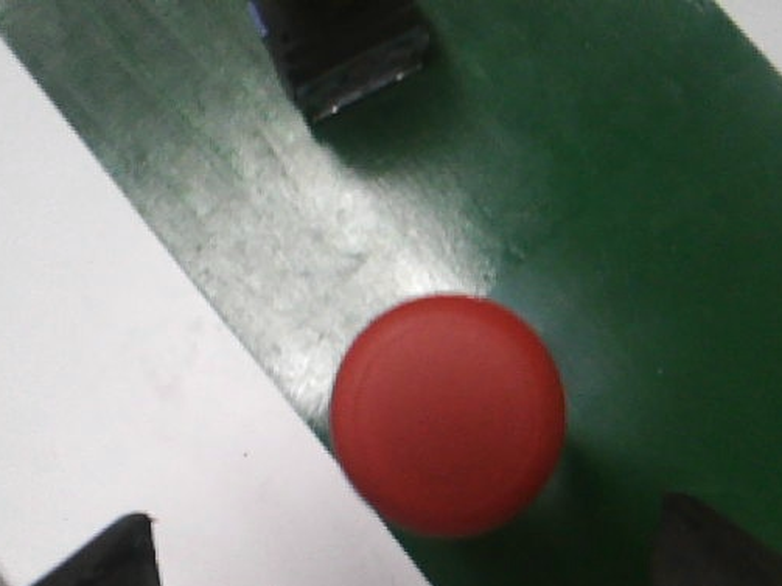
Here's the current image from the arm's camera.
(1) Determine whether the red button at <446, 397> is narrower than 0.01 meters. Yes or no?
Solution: No
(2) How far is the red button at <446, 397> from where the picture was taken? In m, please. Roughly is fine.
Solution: 0.09 meters
